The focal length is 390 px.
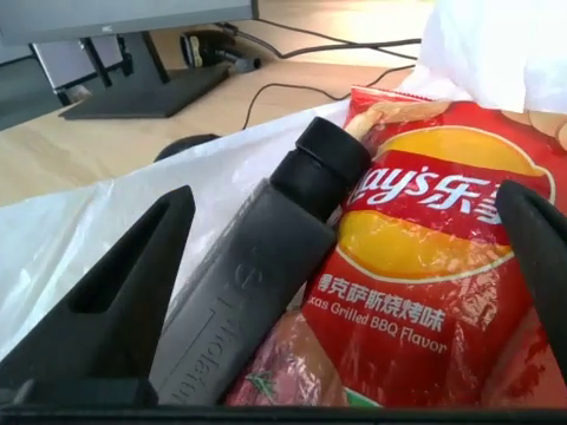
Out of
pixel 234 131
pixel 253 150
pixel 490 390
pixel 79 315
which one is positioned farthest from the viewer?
pixel 234 131

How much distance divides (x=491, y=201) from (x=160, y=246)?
9.9cm

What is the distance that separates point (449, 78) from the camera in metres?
0.18

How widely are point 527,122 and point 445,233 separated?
6.0 cm

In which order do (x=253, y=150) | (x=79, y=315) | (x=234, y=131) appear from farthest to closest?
(x=234, y=131)
(x=253, y=150)
(x=79, y=315)

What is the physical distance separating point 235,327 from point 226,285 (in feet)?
0.05

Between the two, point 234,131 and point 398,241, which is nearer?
point 398,241

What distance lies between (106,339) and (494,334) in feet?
0.30

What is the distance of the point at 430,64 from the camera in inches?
7.57

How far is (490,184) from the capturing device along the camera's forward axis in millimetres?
124

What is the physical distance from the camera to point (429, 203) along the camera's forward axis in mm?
128

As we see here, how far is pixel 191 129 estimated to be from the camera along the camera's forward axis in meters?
0.51

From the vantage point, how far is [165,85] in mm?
651

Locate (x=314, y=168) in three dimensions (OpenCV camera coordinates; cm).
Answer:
(1.3, -1.8, 15.7)

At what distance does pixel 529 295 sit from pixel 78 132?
0.63 metres

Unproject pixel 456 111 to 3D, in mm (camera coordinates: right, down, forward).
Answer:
(74, -43, 161)

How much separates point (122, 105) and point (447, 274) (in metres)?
0.62

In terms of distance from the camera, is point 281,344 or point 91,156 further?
point 91,156

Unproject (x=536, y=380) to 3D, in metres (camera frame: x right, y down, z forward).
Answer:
(0.068, 0.046, 0.099)

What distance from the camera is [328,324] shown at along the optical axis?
12.1 cm

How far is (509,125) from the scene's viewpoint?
14.0 cm

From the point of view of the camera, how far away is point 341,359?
0.11 metres

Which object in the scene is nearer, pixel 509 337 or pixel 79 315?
pixel 79 315
